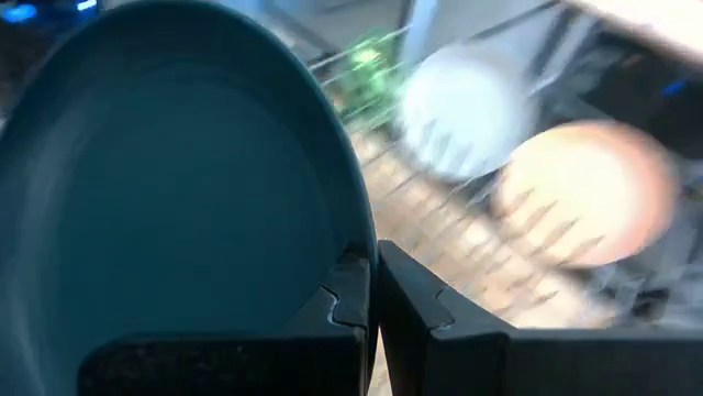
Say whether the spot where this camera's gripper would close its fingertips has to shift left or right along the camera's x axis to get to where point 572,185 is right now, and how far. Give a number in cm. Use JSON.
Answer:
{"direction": "right", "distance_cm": 27.5}

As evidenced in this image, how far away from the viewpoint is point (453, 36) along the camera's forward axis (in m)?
2.699

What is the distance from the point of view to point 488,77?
507mm

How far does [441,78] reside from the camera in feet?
1.784

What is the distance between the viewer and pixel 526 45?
2755 mm

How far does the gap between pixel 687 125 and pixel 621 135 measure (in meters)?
2.194

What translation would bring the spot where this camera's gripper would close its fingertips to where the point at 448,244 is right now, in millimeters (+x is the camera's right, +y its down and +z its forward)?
(138, 57, 434)

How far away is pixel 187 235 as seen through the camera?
15.6 centimetres

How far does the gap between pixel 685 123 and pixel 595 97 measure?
1.539ft

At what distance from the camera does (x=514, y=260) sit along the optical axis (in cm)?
53.8

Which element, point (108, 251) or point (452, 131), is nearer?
point (108, 251)

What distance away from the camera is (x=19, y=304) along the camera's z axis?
0.535ft

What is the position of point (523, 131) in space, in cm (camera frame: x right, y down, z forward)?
(23.0, -8.5, 47.6)

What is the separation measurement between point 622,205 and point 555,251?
0.096 metres

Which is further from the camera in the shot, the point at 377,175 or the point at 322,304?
the point at 377,175

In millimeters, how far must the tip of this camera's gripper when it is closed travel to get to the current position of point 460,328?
51

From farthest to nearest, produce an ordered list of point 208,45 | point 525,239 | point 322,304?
1. point 525,239
2. point 208,45
3. point 322,304

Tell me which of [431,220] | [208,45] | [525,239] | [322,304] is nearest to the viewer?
[322,304]

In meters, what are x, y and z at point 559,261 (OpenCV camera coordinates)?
(0.281, 0.089, 0.479)

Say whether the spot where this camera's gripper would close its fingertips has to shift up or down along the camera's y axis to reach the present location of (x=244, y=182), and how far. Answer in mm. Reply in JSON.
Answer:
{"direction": "up", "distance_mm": 24}

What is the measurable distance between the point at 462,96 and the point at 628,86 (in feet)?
6.538

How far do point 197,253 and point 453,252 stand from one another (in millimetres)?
444

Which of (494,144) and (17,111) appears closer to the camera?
(17,111)

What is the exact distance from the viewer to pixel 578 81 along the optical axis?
2115mm

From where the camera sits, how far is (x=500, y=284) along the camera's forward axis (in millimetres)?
510

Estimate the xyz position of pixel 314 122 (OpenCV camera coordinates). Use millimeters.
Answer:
(-14, -27, 135)

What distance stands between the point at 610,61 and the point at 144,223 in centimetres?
241.0
